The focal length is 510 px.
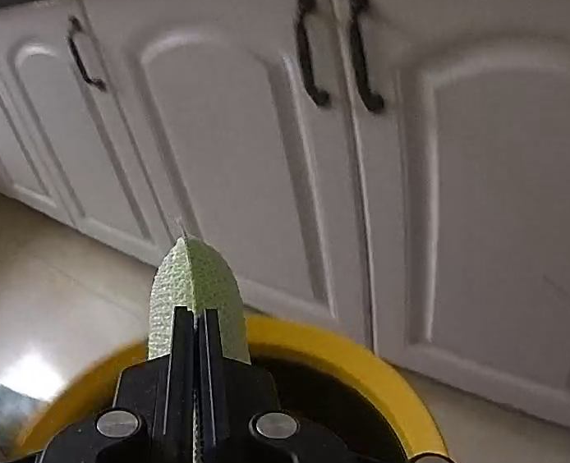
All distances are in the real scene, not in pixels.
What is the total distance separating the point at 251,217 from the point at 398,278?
0.762ft

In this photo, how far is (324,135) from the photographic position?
55.1cm

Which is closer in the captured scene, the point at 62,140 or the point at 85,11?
the point at 85,11

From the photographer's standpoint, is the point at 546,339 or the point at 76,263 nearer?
the point at 546,339

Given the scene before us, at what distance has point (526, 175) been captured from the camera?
0.435 metres

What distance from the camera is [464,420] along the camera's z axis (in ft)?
2.362

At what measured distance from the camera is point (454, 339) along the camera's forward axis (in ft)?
2.109

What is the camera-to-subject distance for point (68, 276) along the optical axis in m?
1.223

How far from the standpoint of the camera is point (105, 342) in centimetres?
104.1

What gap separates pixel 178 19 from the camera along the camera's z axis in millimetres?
550

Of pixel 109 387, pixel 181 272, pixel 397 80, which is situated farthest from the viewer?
pixel 397 80

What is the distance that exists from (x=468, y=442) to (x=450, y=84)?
53.9 cm

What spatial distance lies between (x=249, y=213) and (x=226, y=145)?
116 mm

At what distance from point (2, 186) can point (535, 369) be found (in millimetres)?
1467

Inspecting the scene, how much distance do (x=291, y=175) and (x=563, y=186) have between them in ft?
1.082

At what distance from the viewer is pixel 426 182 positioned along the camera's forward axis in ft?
1.679

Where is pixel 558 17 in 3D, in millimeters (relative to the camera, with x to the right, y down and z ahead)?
(221, -158, 326)

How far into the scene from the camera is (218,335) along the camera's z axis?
0.368 feet

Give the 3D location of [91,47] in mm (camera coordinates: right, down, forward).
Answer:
(-281, -274, 672)

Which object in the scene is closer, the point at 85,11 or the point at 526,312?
the point at 526,312

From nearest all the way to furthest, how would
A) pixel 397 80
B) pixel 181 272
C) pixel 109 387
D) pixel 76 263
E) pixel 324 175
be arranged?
pixel 181 272
pixel 109 387
pixel 397 80
pixel 324 175
pixel 76 263

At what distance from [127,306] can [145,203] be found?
1.066ft

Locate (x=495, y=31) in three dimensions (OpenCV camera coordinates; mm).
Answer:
(179, -157, 365)
